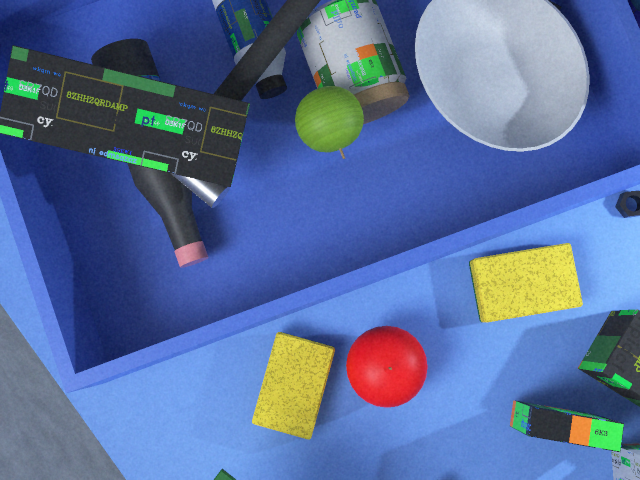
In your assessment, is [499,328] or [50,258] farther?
[499,328]

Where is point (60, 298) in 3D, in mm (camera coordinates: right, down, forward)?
(-240, 54, 747)

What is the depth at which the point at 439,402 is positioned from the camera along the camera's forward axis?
0.82 metres

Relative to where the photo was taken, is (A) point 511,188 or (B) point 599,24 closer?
(B) point 599,24

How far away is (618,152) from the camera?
0.85 metres

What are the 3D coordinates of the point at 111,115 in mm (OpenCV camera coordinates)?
(-177, -106, 686)

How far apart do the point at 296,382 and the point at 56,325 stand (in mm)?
236

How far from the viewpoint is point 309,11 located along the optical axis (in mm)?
754

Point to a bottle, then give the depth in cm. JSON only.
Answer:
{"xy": [243, 32], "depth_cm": 81.0}

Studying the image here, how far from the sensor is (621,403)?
0.82m

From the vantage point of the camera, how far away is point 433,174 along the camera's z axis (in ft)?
2.78

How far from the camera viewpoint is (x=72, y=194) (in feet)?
2.77

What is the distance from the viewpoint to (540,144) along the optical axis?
0.75 meters

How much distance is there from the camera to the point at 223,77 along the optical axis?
858 mm

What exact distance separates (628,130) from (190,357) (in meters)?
0.50

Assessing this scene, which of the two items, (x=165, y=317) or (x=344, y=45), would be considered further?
(x=165, y=317)

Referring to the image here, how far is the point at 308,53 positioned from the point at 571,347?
15.82 inches

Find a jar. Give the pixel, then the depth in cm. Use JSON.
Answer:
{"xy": [355, 55], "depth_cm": 77.1}

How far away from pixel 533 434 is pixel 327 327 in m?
0.23
